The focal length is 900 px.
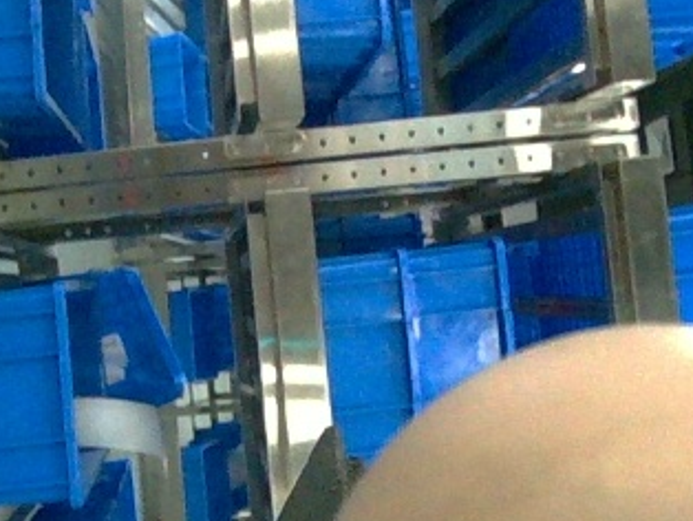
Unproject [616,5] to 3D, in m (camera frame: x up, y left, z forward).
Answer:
(0.363, -0.383, 1.263)

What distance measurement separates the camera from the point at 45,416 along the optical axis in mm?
1367

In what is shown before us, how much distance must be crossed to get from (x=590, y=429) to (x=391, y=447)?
0.070 ft

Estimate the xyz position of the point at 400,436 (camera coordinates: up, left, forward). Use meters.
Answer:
(-0.017, -0.005, 0.085)

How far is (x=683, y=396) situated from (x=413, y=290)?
1.233 metres

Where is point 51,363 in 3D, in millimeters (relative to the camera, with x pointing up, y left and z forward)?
(-171, 492, 1470)

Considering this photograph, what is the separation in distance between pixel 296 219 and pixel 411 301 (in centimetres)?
31.9

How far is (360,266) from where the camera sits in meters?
1.319

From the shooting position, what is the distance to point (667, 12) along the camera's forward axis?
52.71 inches

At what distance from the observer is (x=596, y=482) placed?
2.63 inches

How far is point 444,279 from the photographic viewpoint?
4.248ft

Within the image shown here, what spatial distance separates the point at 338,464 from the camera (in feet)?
0.343

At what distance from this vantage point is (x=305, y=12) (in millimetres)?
1455

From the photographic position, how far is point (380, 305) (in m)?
1.319

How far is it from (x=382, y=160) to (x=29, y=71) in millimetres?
719

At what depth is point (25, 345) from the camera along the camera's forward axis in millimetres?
1484

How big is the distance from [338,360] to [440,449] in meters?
1.305
